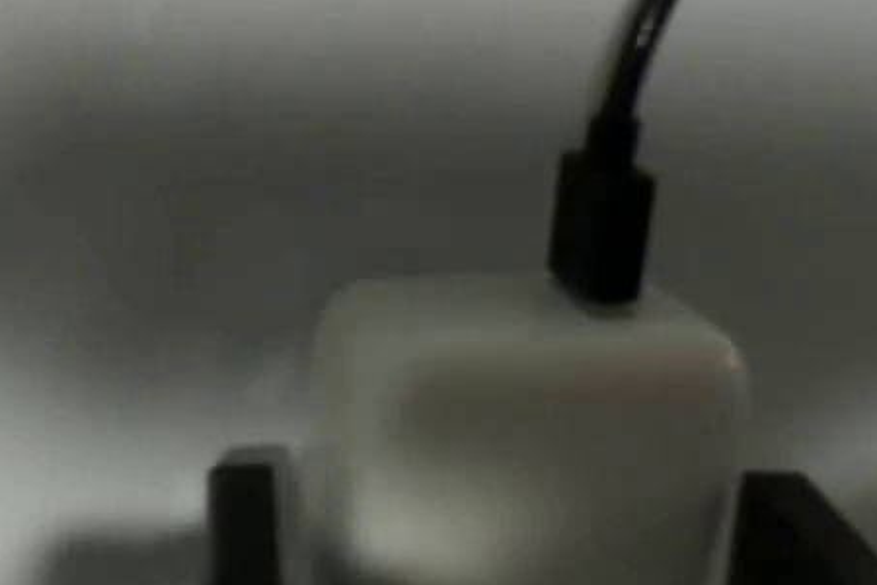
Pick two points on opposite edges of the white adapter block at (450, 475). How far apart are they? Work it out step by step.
Actual size ≈ 5.0 cm
Endpoints: (291, 475), (737, 475)
Apparent size = 737 - 291 = 446 px
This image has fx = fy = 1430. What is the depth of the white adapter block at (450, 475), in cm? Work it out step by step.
Distance = focal length × actual size / apparent size = 1430 × 5.0 / 446 = 16.0 cm
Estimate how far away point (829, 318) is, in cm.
20.8
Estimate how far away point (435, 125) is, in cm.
17.2
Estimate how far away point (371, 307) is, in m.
0.161
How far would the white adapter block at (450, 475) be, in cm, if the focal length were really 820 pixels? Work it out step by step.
Distance = focal length × actual size / apparent size = 820 × 5.0 / 446 = 9.2 cm
